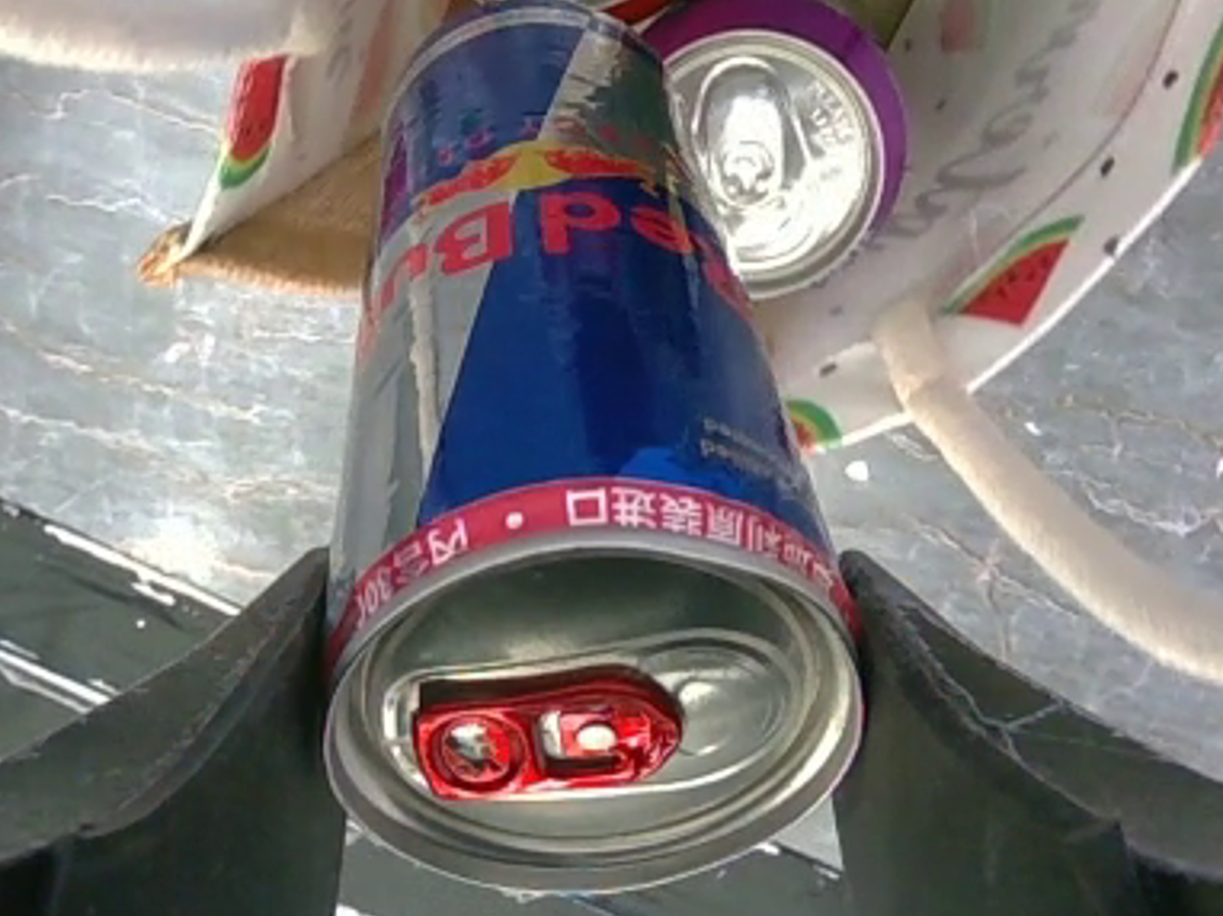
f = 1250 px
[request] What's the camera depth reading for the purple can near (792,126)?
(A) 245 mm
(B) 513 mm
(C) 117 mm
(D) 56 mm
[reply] A
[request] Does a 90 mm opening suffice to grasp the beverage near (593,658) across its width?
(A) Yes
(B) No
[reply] A
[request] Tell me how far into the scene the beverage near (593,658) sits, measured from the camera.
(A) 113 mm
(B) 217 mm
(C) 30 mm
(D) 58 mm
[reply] A
